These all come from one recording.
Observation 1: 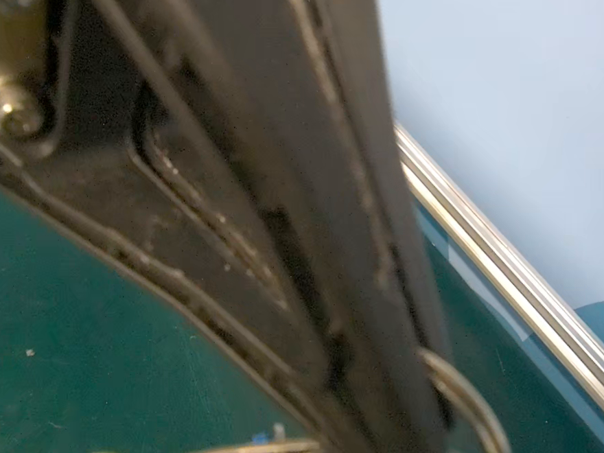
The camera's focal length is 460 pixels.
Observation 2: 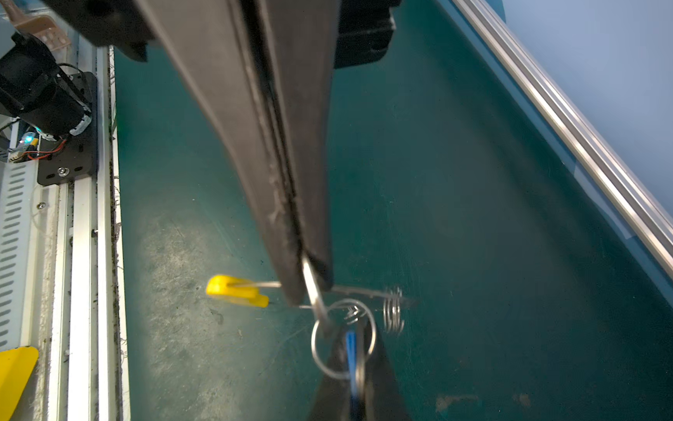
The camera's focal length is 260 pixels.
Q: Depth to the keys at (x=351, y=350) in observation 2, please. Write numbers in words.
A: three inches
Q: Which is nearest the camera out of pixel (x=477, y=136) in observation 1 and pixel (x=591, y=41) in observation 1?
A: pixel (x=591, y=41) in observation 1
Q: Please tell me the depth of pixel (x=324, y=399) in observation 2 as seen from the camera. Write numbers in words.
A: three inches
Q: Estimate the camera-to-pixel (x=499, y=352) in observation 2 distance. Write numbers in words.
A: fourteen inches
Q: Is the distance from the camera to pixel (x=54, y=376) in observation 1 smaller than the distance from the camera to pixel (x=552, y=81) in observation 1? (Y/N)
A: Y
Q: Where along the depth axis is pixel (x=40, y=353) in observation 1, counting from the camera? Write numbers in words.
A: thirteen inches
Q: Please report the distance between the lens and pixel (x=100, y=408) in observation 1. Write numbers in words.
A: thirteen inches
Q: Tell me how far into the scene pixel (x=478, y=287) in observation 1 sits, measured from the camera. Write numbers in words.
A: twenty-three inches
